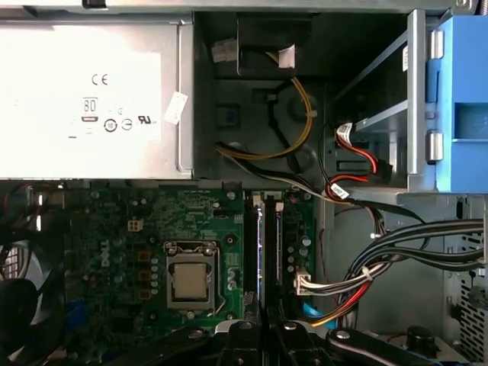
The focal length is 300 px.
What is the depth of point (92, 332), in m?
0.293
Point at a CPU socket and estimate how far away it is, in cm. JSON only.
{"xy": [192, 261], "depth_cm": 28.6}
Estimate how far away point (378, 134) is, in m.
0.249
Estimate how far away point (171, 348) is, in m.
0.102
